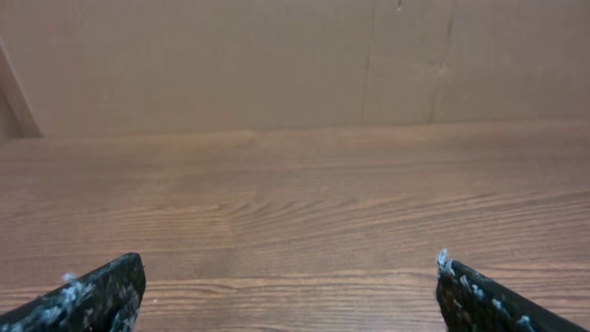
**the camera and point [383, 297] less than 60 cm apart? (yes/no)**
yes

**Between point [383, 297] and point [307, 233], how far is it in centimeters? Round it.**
11 cm

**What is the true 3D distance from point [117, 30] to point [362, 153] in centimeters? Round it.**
49 cm

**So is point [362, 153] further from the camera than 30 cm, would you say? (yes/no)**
yes

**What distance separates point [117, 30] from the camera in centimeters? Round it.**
54 cm

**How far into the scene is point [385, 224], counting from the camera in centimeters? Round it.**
36 cm

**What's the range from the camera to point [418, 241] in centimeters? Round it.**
34 cm

